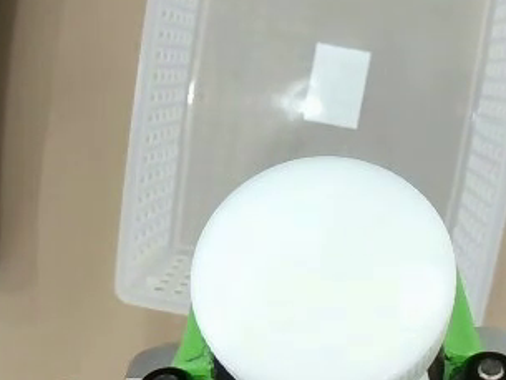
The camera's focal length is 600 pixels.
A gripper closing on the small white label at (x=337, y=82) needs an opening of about 3.6 cm.
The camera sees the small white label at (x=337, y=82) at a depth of 38.7 cm.
